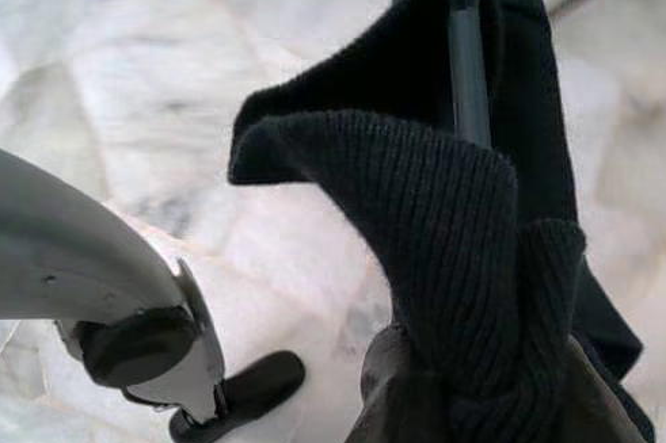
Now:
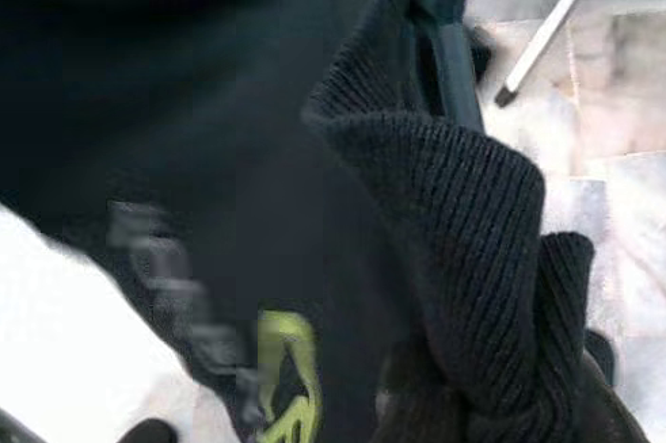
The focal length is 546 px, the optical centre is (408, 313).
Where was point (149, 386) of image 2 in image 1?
[296, 322]
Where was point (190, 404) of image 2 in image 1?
[326, 350]
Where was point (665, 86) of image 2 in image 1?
out of view
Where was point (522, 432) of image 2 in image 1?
on the gripper
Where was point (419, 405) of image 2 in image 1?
on the gripper
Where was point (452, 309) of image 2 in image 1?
on the gripper
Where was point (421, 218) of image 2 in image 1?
on the gripper
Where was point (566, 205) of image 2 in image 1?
out of view
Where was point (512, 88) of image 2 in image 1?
out of view
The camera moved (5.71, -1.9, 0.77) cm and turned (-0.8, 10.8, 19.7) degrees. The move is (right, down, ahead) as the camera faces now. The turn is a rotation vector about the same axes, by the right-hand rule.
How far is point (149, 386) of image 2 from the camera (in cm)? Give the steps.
Match in image 1: (296, 322)
Lens distortion: small
Corrected for the turn = (296, 322) rotated by (0.8, -10.8, -19.7) degrees = (194, 372)
Shift in x = 194 - 149 = 45 px
Pixels from centre = 194 - 408 = -214 px
Depth = (focal length * move right - pixels from centre * move ahead) / shift = (546 * 5.71 - (-214) * 0.77) / 45 = (3117.66 - (-164.78)) / 45 = 3282.44 / 45 = 72.9 cm
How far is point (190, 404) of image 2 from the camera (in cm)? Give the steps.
Match in image 1: (326, 350)
Lens distortion: small
Corrected for the turn = (326, 350) rotated by (0.8, -10.8, -19.7) degrees = (236, 389)
Shift in x = 236 - 190 = 46 px
Pixels from centre = 236 - 408 = -172 px
Depth = (focal length * move right - pixels from centre * move ahead) / shift = (546 * 5.71 - (-172) * 0.77) / 46 = (3117.66 - (-132.44)) / 46 = 3250.1 / 46 = 70.7 cm
